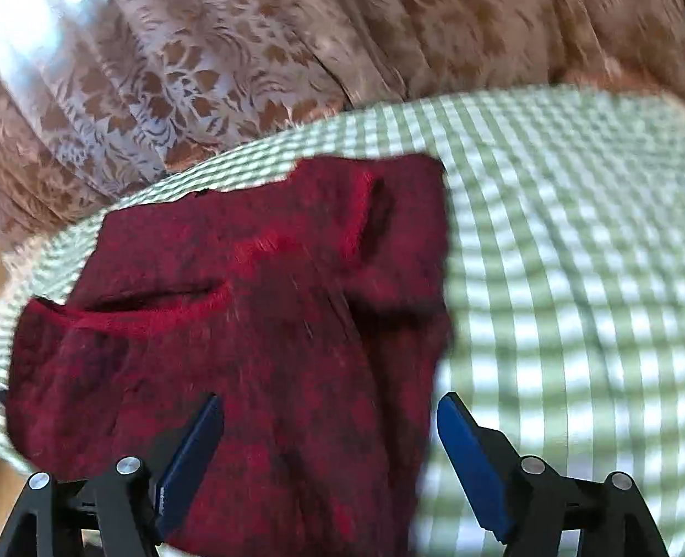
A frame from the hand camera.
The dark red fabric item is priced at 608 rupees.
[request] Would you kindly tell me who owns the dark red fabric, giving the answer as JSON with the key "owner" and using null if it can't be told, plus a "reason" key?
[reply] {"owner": null, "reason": "The photo cannot show who owns the fabric."}
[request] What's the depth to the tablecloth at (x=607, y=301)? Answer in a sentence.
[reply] The distance from the camera to the tablecloth at (x=607, y=301) comes out to 176 millimeters.
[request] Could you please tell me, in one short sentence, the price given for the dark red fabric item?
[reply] The dark red fabric item is priced at 608 rupees.
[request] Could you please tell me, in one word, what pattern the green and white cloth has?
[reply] Checkered
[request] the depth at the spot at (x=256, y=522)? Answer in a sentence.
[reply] In camera coordinates, the spot at (x=256, y=522) has a depth of 136 millimeters.
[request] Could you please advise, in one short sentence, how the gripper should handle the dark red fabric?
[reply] Please pinch a raised fold gently and lift it slowly so the fabric doesn't snag or stretch.
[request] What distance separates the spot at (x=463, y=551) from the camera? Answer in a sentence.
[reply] The z-distance from the camera to the spot at (x=463, y=551) is 120 millimeters.
